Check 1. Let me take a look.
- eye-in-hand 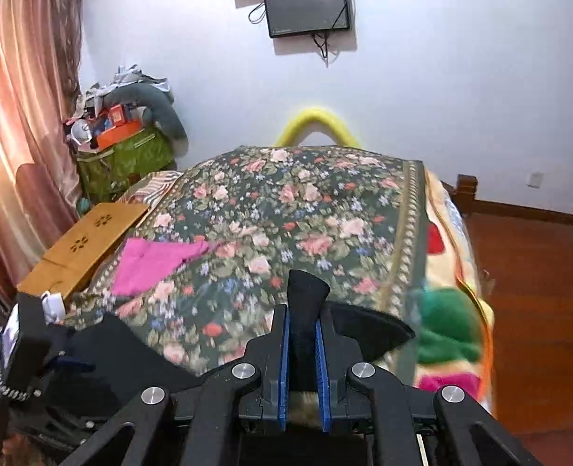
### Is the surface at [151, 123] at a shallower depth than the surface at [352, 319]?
No.

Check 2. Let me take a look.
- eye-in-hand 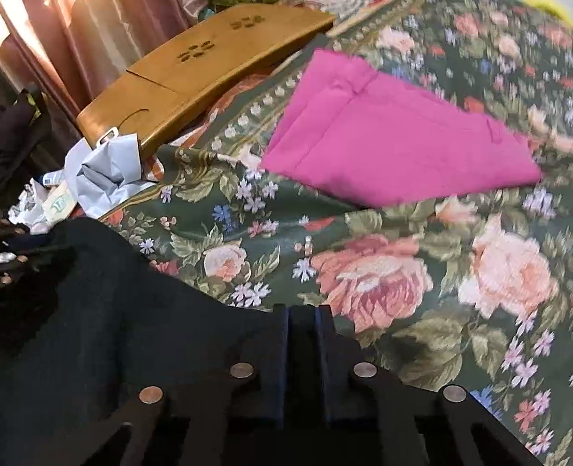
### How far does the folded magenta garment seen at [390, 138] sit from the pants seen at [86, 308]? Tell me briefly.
Looks like 0.268 metres.

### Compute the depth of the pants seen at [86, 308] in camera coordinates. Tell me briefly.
Somewhere near 0.145 metres.

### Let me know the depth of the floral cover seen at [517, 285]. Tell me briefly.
0.108 metres or so.

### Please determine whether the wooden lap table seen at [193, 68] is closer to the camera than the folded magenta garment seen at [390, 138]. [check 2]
No.

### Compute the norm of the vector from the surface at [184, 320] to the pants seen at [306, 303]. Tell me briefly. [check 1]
It's about 0.356 metres.

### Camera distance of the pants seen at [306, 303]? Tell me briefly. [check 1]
Close to 0.124 metres.

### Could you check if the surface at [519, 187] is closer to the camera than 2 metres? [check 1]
Yes.

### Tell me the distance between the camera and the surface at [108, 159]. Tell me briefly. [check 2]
Somewhere near 0.328 metres.

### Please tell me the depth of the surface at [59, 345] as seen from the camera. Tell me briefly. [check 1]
Roughly 0.348 metres from the viewpoint.

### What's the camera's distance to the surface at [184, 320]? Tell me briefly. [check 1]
Maybe 0.420 metres.

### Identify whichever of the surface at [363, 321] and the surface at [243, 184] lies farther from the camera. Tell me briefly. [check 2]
The surface at [243, 184] is the more distant one.

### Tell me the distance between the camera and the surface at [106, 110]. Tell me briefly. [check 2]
Estimated at 0.440 metres.

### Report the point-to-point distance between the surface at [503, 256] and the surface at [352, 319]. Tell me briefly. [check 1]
I get 1.439 metres.

